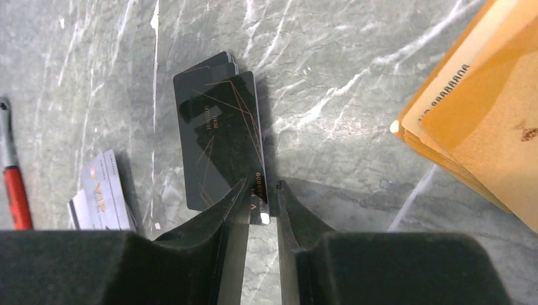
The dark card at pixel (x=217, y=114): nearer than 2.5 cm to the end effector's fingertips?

No

